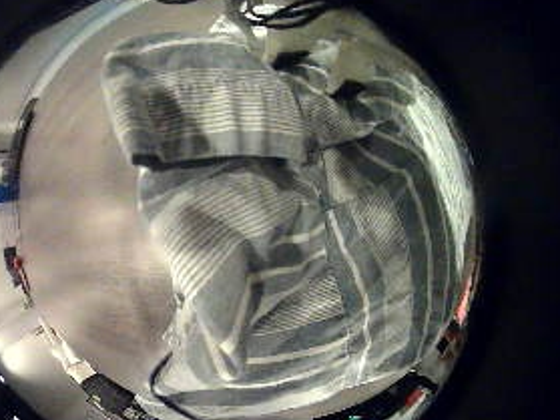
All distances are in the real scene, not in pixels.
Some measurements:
The distance from the point at (119, 232) to the point at (109, 143) is eighty-three millimetres.
Measured from the camera, the point at (103, 326) is fifty-seven millimetres away.
Between the point at (127, 330) and the point at (121, 330), the distance is fourteen millimetres.
